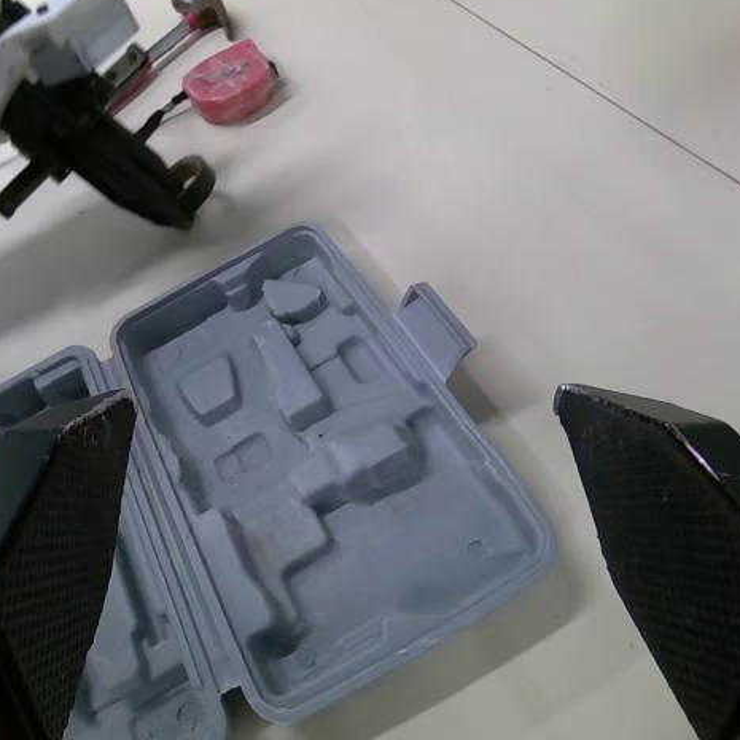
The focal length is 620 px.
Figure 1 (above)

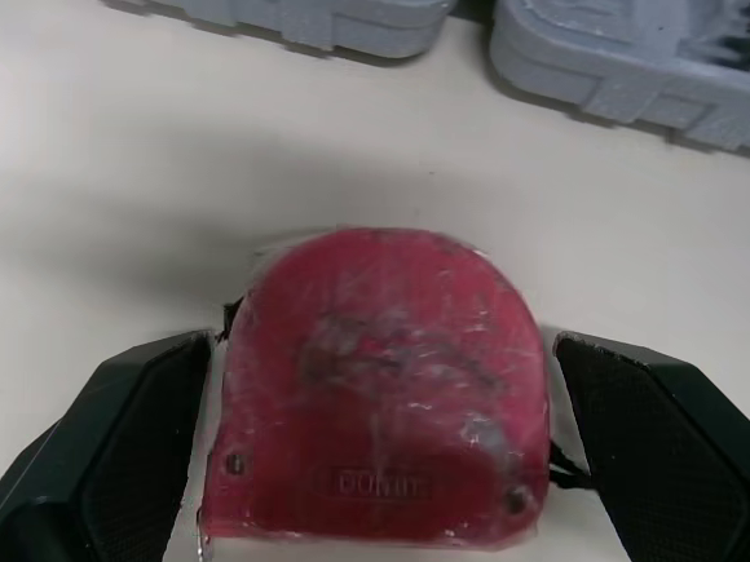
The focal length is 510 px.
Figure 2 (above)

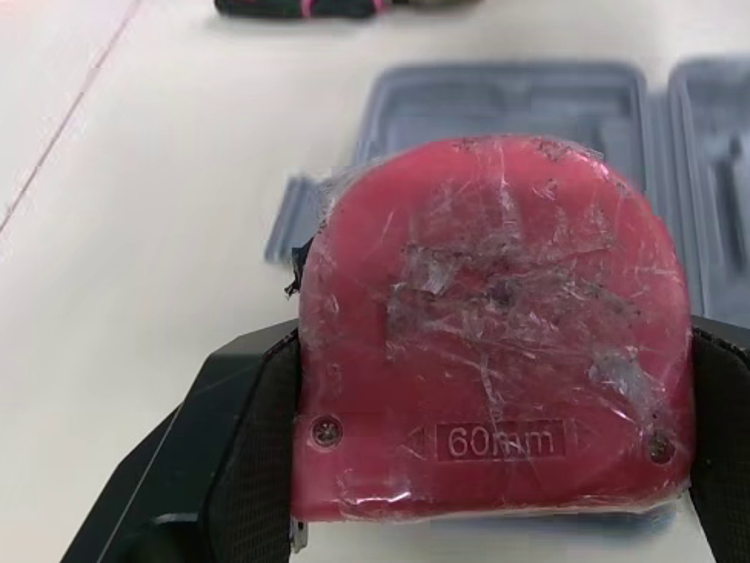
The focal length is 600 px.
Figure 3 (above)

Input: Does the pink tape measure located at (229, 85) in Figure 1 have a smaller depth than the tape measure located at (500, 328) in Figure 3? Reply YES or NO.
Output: NO.
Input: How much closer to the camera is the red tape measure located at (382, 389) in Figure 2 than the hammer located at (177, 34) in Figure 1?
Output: 39.1 centimetres.
